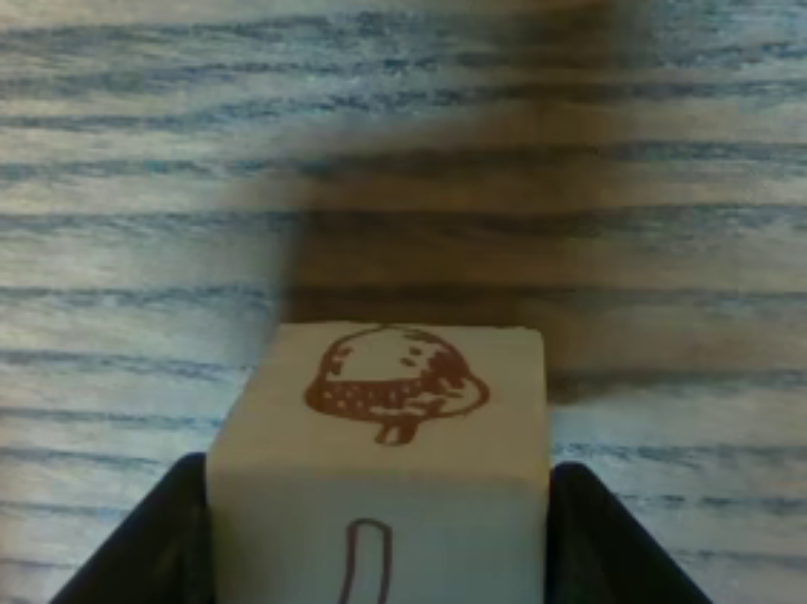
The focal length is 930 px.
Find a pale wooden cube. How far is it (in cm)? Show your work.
Position in the image: (382, 447)
Edges: (213, 505), (545, 505)
Apparent size = 545 − 213 = 332 px
Actual size ≈ 2.9 cm
Depth = focal length × actual size ÷ apparent size = 930 × 2.9 ÷ 332 = 8.1 cm
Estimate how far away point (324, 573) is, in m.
0.08
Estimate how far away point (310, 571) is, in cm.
8.0
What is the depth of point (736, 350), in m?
0.10
